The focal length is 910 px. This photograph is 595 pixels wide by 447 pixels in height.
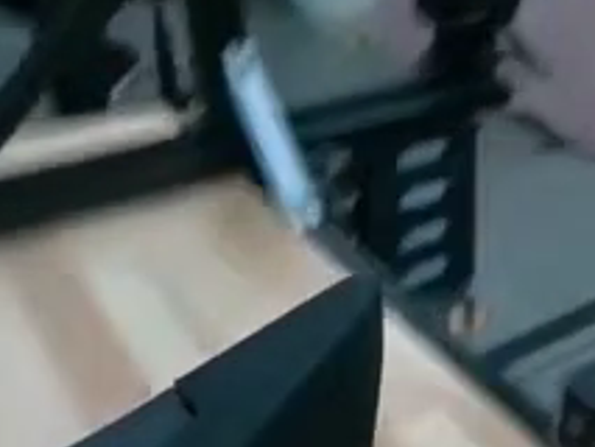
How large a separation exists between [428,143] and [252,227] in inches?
9.41

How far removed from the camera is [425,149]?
0.85m

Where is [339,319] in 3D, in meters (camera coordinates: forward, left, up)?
(0.093, -0.005, -0.010)

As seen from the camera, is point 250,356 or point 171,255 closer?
point 250,356

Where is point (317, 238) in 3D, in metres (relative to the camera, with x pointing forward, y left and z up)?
(0.667, -0.017, -0.011)

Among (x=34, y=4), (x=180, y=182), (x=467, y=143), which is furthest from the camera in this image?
(x=34, y=4)

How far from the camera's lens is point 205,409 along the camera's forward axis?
7.5 cm

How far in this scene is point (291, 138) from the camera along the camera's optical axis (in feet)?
2.35

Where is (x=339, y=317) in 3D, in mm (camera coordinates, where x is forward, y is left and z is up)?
(94, -5, -9)

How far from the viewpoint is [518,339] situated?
87.63 inches

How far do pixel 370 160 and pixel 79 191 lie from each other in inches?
9.80

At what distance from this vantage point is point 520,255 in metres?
2.61

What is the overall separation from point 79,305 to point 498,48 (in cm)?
44.6

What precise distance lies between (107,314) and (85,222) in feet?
0.42

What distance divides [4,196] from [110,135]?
113 mm

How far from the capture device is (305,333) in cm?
9.0

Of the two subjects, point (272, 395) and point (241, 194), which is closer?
point (272, 395)

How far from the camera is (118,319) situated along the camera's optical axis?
0.59 m

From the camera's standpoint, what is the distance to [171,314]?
59.3cm

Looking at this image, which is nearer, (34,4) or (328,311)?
(328,311)

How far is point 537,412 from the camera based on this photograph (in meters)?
0.48

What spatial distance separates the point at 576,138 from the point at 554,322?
50.30 inches

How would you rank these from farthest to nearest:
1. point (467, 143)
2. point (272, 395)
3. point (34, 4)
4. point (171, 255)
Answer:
1. point (34, 4)
2. point (467, 143)
3. point (171, 255)
4. point (272, 395)
